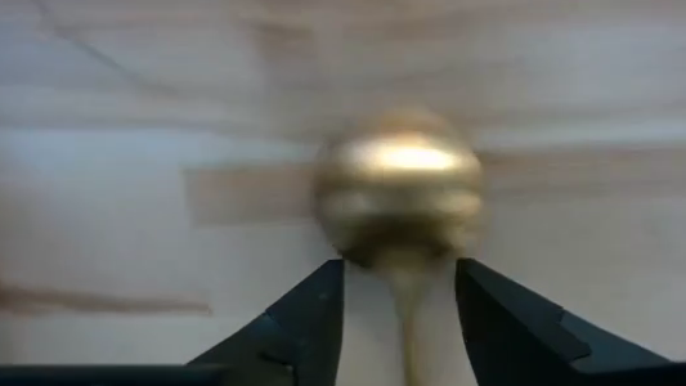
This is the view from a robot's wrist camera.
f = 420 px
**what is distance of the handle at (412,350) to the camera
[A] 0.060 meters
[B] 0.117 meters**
B

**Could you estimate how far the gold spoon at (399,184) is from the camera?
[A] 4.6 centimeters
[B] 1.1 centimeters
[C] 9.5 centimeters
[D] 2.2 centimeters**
C

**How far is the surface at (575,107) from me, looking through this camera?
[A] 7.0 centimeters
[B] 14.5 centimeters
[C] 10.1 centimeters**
C

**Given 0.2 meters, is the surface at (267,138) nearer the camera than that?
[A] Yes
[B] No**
A

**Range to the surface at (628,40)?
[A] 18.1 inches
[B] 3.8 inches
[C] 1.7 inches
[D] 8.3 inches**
B

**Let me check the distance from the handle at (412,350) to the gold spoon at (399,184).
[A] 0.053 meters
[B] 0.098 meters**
A

